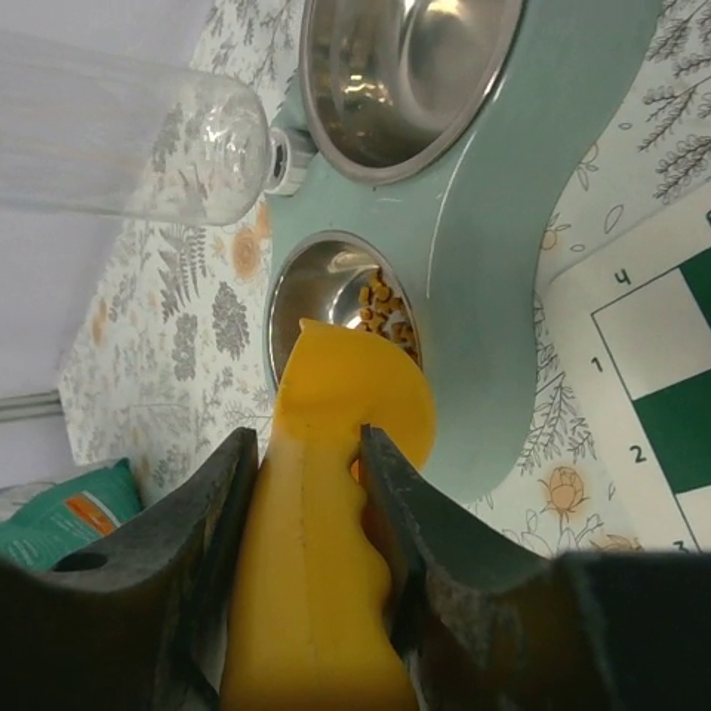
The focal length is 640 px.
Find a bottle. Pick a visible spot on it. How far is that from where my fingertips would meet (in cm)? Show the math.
Where the fingertips would meet: at (307, 441), depth: about 14.9 cm
Bottle: at (45, 125), depth: about 24.5 cm
Ahead = object depth - fingertip depth = 24.5 - 14.9 = 9.6 cm
Right of the fingertips: about -10.2 cm
Down from the fingertips: about -11.0 cm
Straight-line distance = sqrt(ahead^2 + right^2 + down^2) = sqrt(9.6^2 + (-10.2)^2 + (-11.0)^2) = 17.8 cm
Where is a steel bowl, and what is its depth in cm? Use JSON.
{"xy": [403, 58], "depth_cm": 29.7}
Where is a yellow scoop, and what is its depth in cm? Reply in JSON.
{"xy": [311, 658], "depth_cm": 7.1}
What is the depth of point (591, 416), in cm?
25.8
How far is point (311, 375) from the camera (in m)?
0.18
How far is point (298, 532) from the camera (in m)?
0.10
